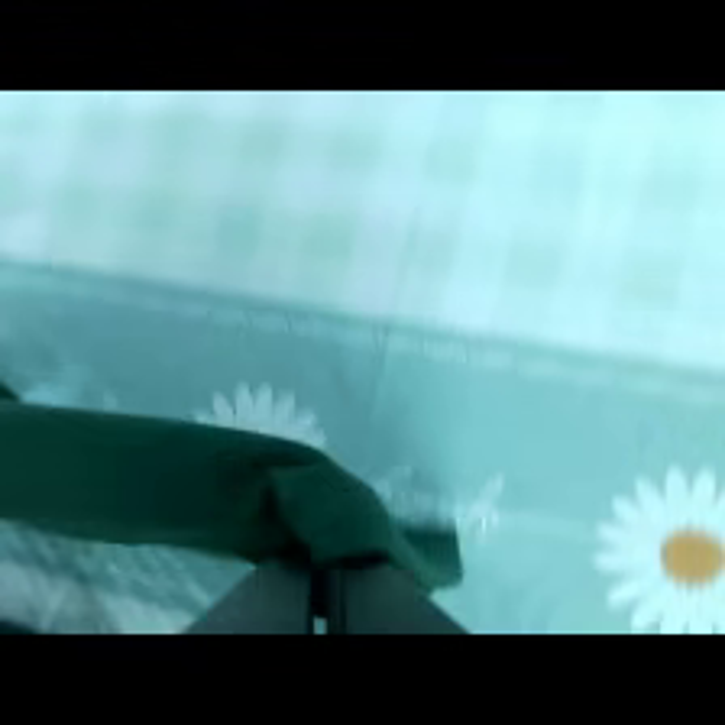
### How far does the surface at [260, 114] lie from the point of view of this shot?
I'd say 0.612 m.

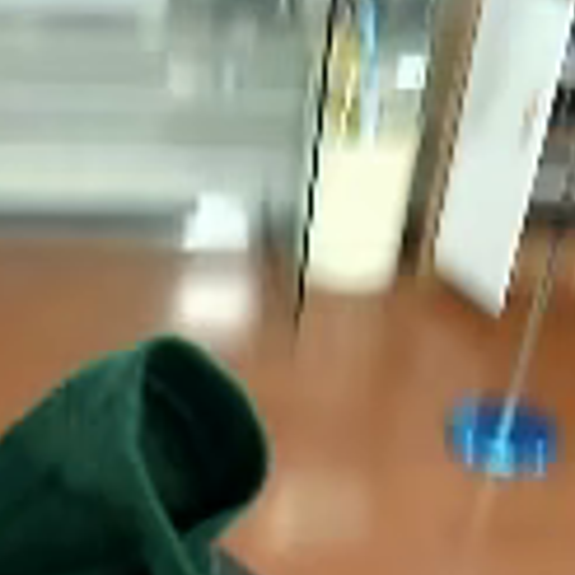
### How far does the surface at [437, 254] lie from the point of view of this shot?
I'd say 1.360 m.

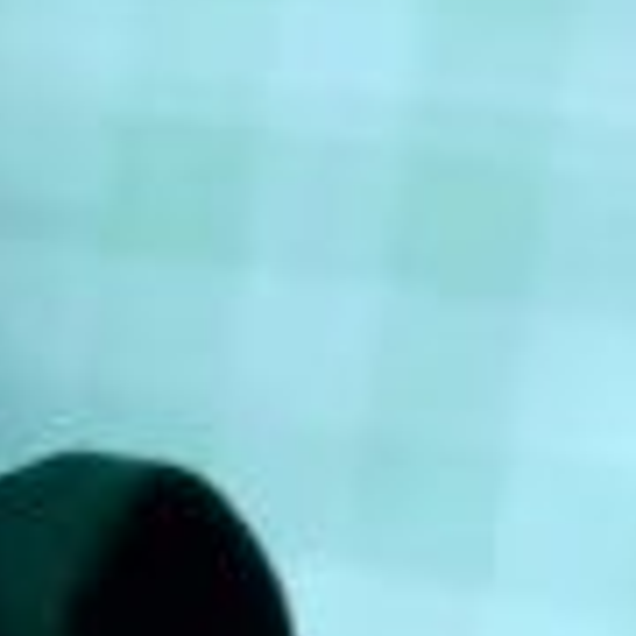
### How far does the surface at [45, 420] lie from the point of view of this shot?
I'd say 0.460 m.

